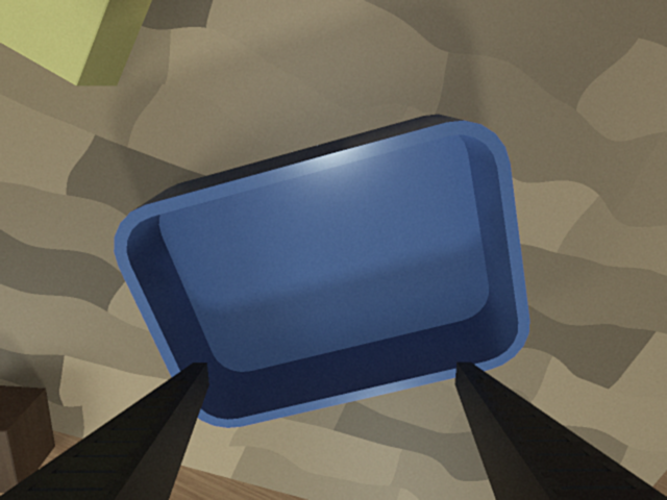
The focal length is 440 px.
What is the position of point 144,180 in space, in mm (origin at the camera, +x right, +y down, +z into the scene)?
(-88, -32, 204)

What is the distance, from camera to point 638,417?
25.7cm

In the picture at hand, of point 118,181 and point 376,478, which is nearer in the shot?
point 118,181

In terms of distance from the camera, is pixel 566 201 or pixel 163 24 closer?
pixel 163 24

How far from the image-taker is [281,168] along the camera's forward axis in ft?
0.536

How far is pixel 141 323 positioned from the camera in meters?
0.230

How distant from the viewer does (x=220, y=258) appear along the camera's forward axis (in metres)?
0.215

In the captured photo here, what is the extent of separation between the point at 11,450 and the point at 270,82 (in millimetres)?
219

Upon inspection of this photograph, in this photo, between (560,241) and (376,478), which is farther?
(376,478)

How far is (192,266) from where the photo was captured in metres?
0.216

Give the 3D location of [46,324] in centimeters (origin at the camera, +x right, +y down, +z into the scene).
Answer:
(-15.0, 3.9, 22.9)

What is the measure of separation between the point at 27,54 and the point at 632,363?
31.6cm

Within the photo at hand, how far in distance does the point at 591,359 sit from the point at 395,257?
0.421 feet

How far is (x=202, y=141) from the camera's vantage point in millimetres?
198

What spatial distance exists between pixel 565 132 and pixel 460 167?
5.0 centimetres

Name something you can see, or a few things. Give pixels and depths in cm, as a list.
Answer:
- block (23,433): 22.6 cm
- tray (334,270): 21.8 cm

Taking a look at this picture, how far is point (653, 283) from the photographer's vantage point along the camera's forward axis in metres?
0.227

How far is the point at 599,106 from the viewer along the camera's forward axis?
0.641ft
